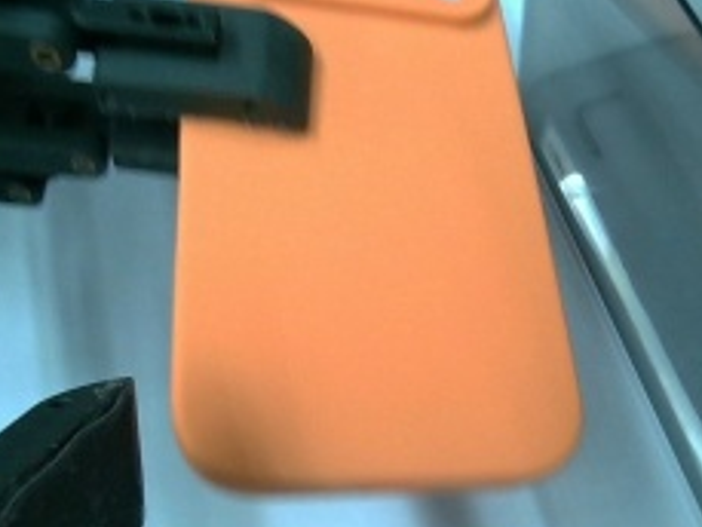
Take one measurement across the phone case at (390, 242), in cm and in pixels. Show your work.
Real size ≈ 6.9 cm
Opposite edges: (179, 242), (547, 242)
Size in the image = 547 − 179 = 368 px
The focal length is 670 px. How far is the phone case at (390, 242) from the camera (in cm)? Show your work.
Distance from the camera = focal length × real size / size in the image = 670 × 6.9 / 368 = 12.6 cm
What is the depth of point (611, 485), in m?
0.181
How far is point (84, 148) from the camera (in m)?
0.140
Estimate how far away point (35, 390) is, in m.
0.213
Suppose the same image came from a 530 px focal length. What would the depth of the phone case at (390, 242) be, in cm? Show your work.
Distance from the camera = focal length × real size / size in the image = 530 × 6.9 / 368 = 9.9 cm
